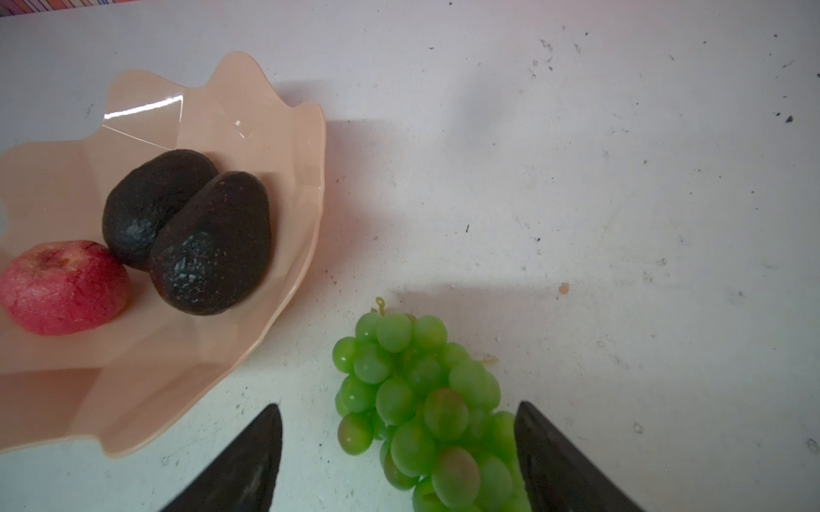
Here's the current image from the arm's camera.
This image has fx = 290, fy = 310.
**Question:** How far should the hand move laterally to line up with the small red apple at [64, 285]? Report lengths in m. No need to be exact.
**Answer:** 0.19 meters to the left

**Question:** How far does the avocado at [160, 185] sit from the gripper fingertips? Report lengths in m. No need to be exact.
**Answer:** roughly 0.21 meters

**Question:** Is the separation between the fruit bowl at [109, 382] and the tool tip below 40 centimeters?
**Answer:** yes

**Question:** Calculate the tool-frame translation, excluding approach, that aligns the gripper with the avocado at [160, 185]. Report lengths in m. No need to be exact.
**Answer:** 0.16 meters to the left, then 0.04 meters up

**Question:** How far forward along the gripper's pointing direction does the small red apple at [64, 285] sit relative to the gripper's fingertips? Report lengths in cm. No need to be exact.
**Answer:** roughly 8 centimeters

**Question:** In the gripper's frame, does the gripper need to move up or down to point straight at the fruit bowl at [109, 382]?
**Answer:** down

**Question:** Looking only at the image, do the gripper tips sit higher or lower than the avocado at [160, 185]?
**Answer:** lower

